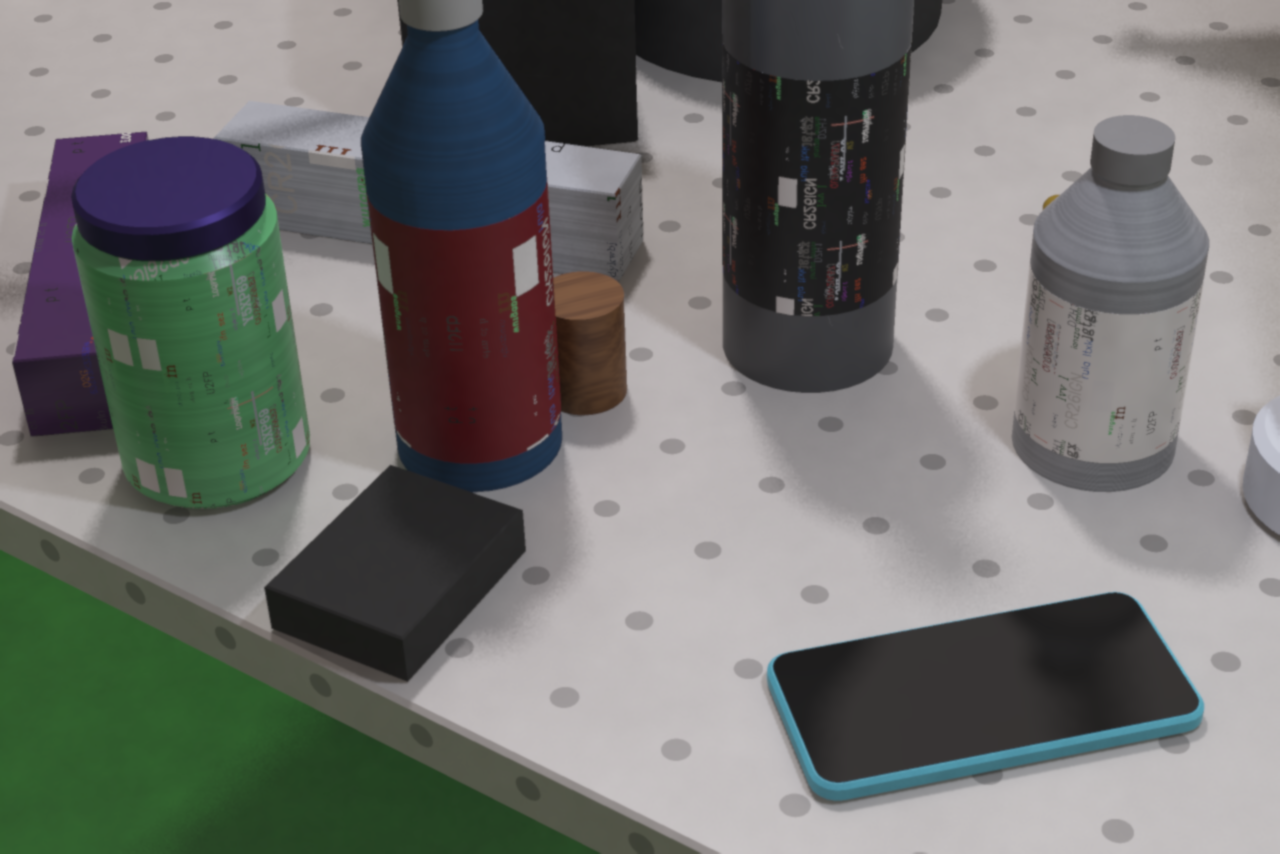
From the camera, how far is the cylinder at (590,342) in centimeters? 87
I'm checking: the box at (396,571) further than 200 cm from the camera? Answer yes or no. No
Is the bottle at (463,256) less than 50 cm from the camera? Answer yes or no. No
